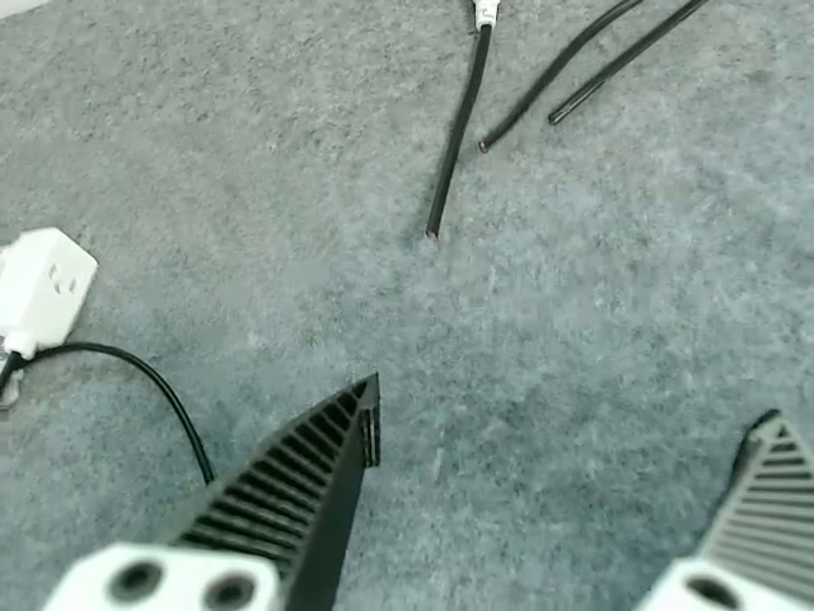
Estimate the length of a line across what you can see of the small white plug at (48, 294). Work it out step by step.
True span ≈ 5.2 cm
Edges: (48, 228), (48, 346)
Apparent span = 346 - 228 = 118 px
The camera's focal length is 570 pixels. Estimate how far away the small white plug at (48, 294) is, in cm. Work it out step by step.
Distance from the camera = focal length * true span / apparent span = 570 * 5.2 / 118 = 25.1 cm
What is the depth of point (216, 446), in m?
0.22
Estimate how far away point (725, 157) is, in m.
0.22
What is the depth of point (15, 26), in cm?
39.2
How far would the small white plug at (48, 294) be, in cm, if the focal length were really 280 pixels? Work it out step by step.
Distance from the camera = focal length * true span / apparent span = 280 * 5.2 / 118 = 12.3 cm
